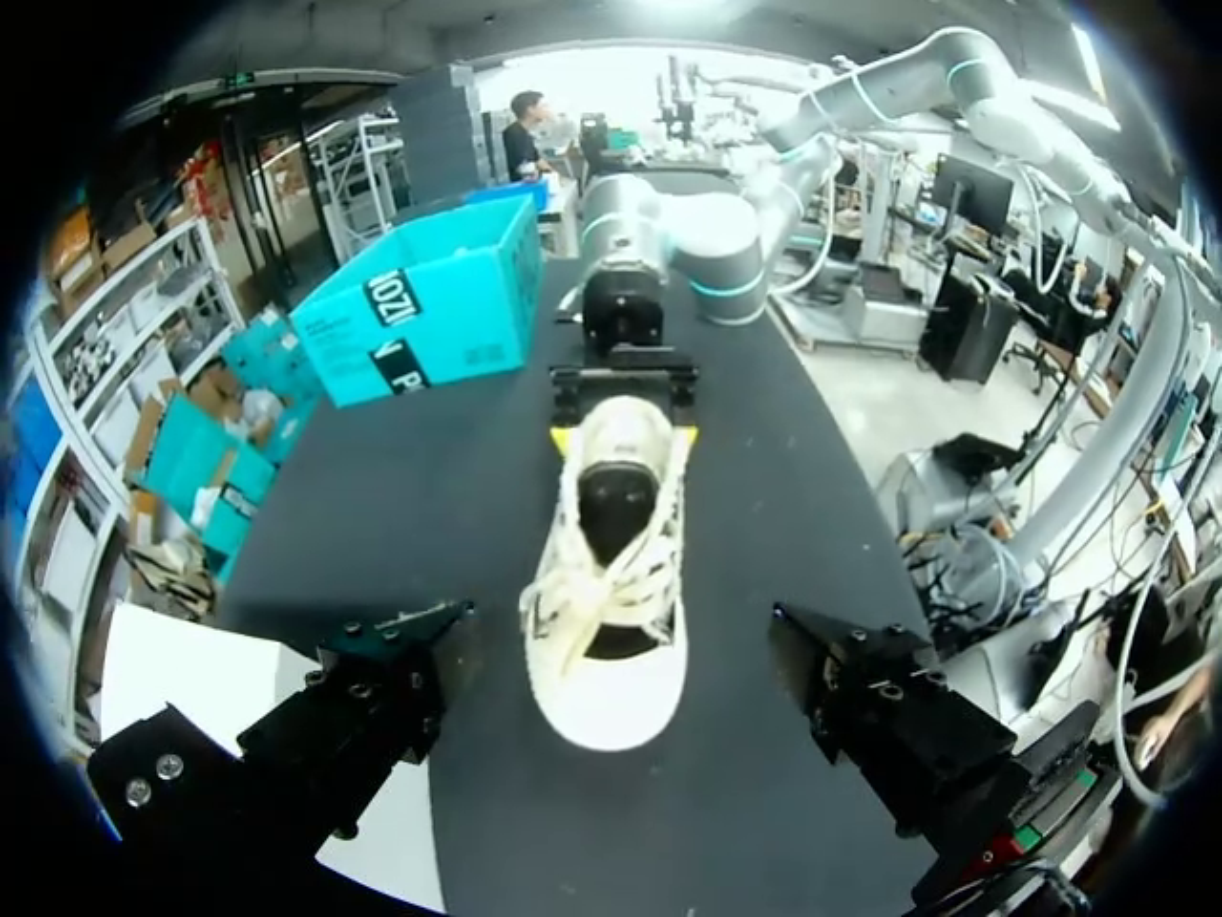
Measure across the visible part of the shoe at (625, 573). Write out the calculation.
Physical span ≈ 7.6 cm
Edges: (538, 572), (681, 575)
Span in the image = √((681 − 538)² + (575 − 572)²) = 143 px
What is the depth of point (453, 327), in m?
0.408
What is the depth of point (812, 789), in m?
0.172
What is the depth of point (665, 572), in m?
0.201
